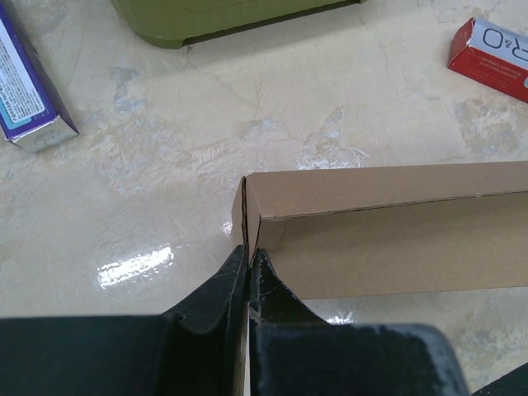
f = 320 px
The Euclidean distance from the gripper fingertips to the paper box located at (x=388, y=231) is 73 mm.
